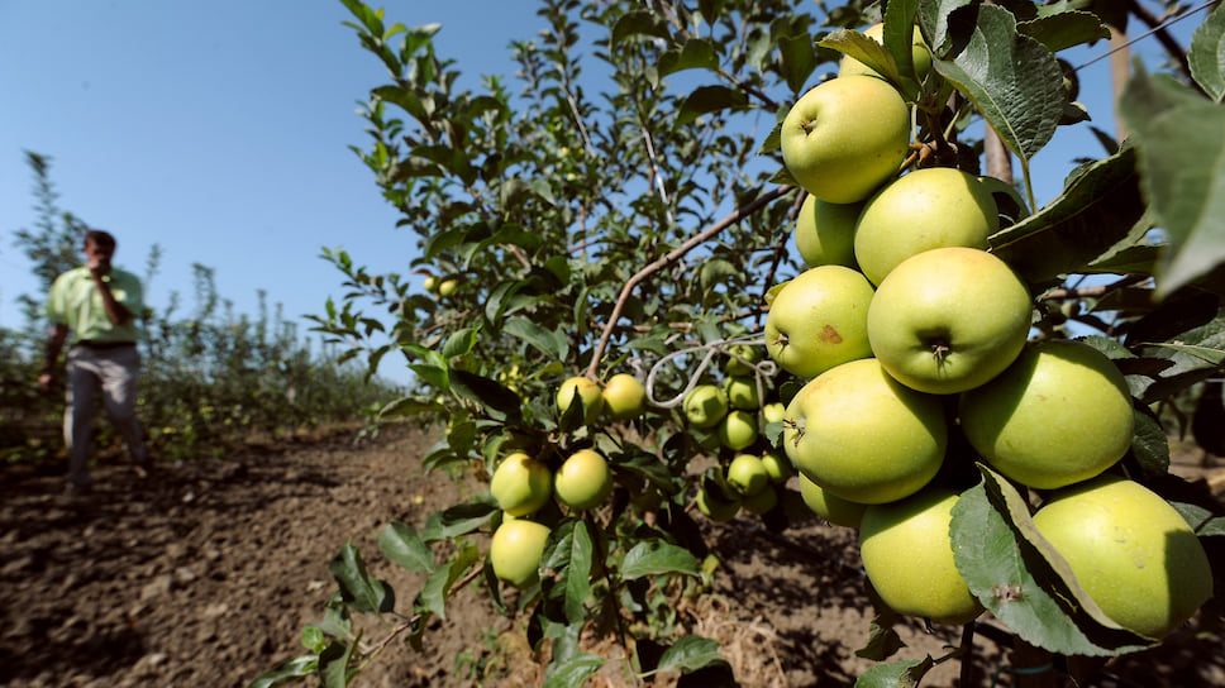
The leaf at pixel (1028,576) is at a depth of 25 cm.
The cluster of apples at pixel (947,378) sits 26 cm from the camera.
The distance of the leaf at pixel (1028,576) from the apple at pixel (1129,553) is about 4 cm.
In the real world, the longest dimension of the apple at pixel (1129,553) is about 7 cm.
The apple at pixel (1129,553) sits 24 cm from the camera.
